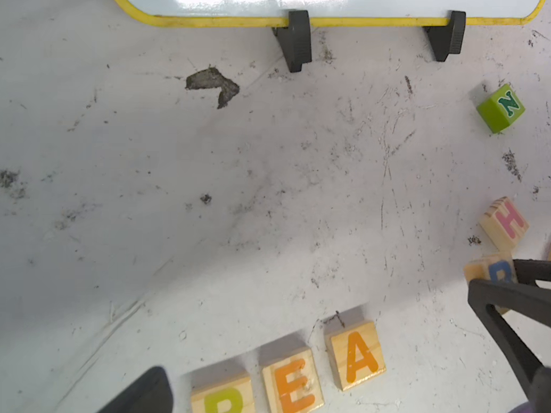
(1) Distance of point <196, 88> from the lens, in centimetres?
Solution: 24.9 centimetres
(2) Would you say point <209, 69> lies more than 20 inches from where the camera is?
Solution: No
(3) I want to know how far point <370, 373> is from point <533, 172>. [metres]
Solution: 0.231 metres
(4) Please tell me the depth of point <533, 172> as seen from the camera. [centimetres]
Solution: 29.0 centimetres
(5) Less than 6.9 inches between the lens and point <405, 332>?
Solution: No
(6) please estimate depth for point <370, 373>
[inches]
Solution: 8.5 inches
